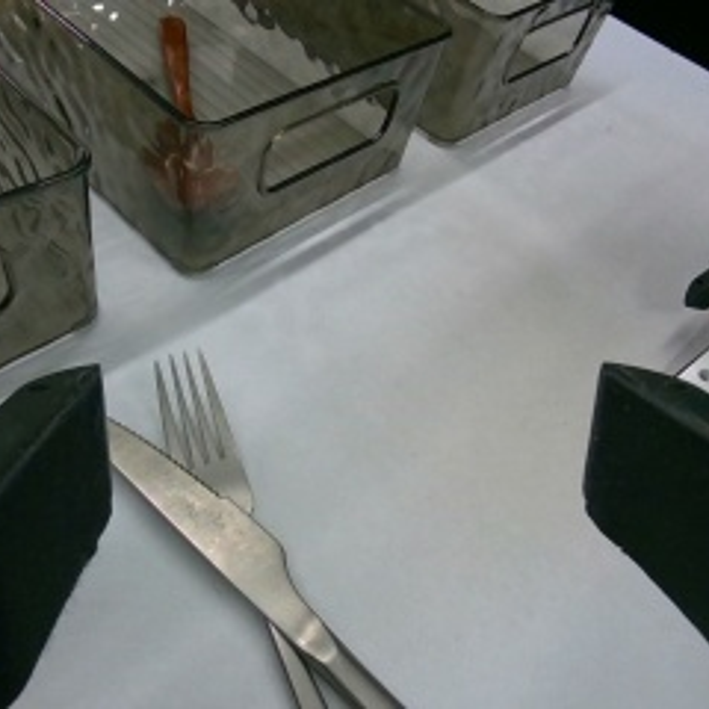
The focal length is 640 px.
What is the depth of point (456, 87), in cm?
34.7
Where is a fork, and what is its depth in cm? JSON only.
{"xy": [199, 444], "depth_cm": 23.2}
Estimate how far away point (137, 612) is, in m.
0.195
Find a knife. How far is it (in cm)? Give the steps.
Location: (217, 527)
Edges: (233, 584), (277, 541)
Apparent size = √((277 − 233)² + (584 − 541)²) = 62 px
Physical size ≈ 2.0 cm
Distance = focal length × physical size ÷ apparent size = 640 × 2.0 ÷ 62 = 20.6 cm
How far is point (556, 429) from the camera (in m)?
0.264
